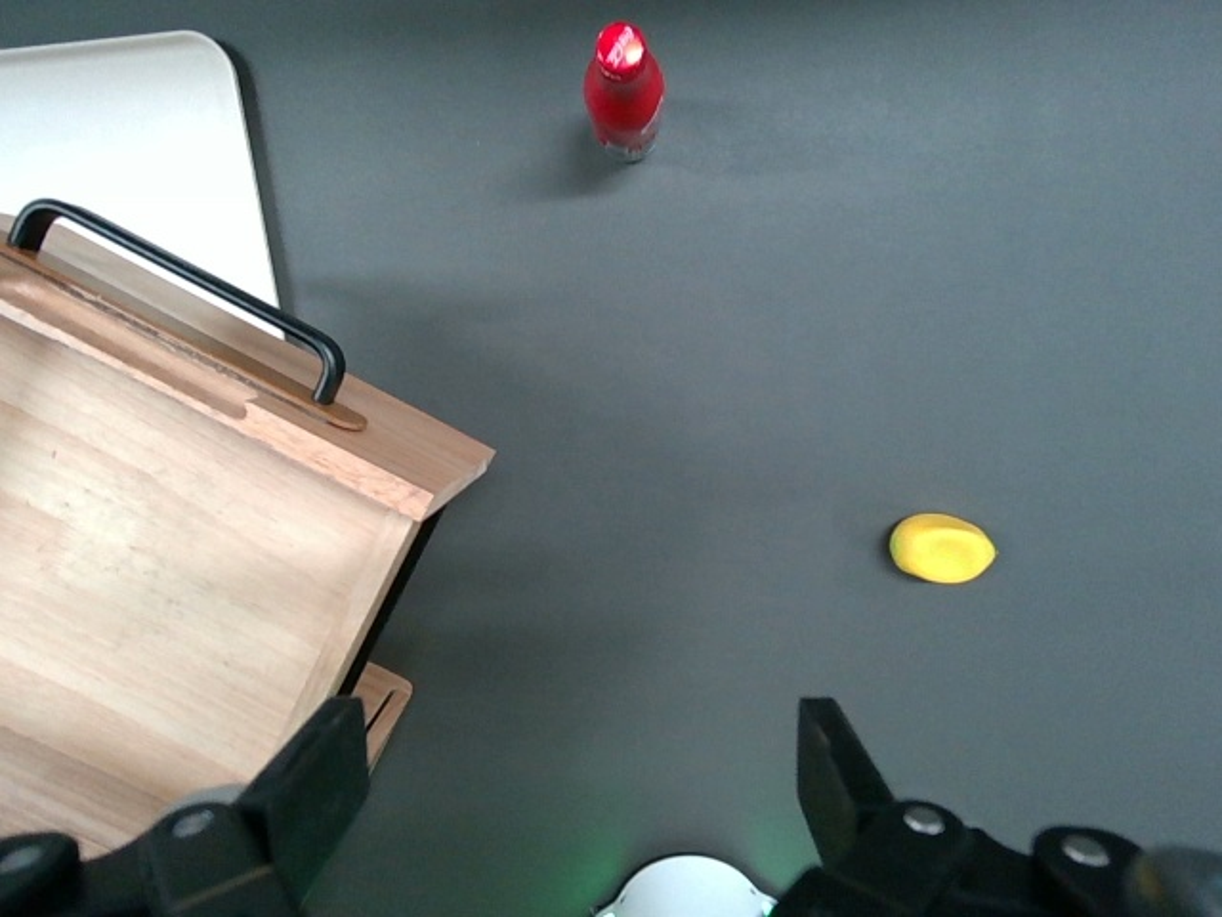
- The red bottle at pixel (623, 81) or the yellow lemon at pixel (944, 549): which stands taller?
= red bottle
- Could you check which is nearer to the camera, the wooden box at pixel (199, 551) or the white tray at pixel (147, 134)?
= wooden box
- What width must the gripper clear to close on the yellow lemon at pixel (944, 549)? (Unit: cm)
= 5.6
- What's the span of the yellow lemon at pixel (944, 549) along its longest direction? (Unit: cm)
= 7.9
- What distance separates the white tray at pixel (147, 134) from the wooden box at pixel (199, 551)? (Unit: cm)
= 36.8
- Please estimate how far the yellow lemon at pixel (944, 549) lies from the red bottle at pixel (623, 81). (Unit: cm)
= 42.4
